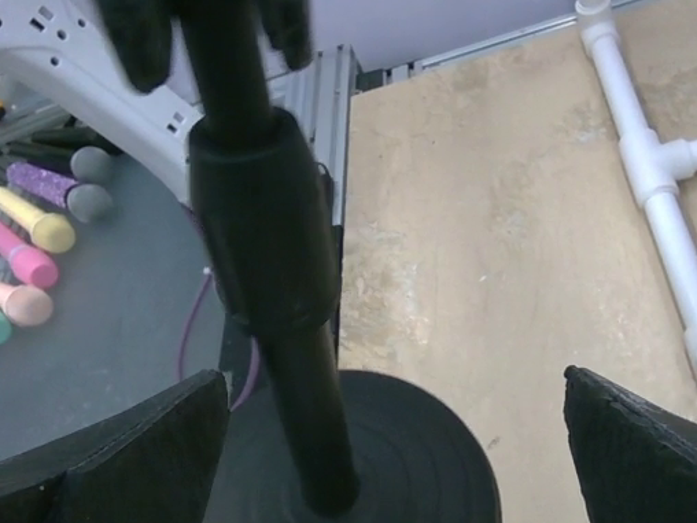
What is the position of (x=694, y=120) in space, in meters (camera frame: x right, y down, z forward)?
(0.312, -0.127, 0.511)

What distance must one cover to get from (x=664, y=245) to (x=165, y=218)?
572mm

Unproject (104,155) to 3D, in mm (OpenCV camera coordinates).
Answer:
(-328, -143, 843)

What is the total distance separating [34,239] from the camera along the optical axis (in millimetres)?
800

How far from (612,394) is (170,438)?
86mm

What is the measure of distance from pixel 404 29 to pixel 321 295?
2.270 feet

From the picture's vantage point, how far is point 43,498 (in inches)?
2.95

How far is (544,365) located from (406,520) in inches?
12.09

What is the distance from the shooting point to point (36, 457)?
0.299 ft

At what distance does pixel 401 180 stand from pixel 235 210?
21.32 inches

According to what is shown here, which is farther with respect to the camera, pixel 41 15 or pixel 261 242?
pixel 41 15

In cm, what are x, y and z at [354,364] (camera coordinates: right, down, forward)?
(0.7, 9.5, 54.9)

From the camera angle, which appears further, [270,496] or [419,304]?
[419,304]

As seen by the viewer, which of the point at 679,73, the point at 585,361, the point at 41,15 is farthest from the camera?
the point at 679,73

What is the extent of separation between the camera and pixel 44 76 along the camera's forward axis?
16.06 inches

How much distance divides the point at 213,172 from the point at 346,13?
0.703m

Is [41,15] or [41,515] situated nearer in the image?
[41,515]

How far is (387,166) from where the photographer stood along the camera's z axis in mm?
654

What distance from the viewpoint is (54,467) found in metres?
0.085

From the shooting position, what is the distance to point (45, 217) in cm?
80.0

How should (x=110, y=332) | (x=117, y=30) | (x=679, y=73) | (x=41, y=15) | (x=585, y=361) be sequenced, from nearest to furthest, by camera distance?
1. (x=117, y=30)
2. (x=41, y=15)
3. (x=585, y=361)
4. (x=679, y=73)
5. (x=110, y=332)

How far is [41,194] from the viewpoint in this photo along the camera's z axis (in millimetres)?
863

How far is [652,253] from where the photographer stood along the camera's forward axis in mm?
471
